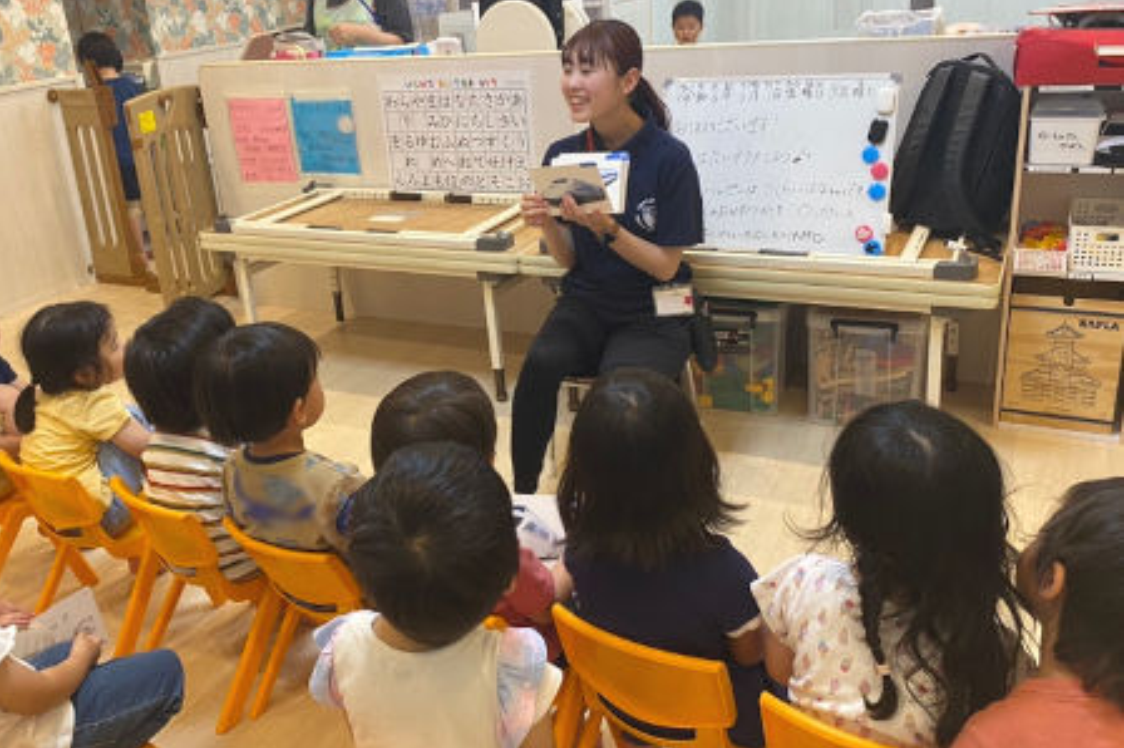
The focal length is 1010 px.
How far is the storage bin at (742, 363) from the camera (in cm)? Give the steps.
Endpoints: (742, 301), (742, 412)
Physical size ≈ 32.2 cm
Size in pixels = 412 - 301 = 111 px
Depth = focal length × physical size / size in pixels = 1010 × 32.2 / 111 = 293.0 cm
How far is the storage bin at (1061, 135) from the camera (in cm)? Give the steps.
Endpoints: (1029, 120), (1105, 120)
Physical size ≈ 18.3 cm
Size in pixels = 1105 - 1029 = 76 px
Depth = focal length × physical size / size in pixels = 1010 × 18.3 / 76 = 243.2 cm
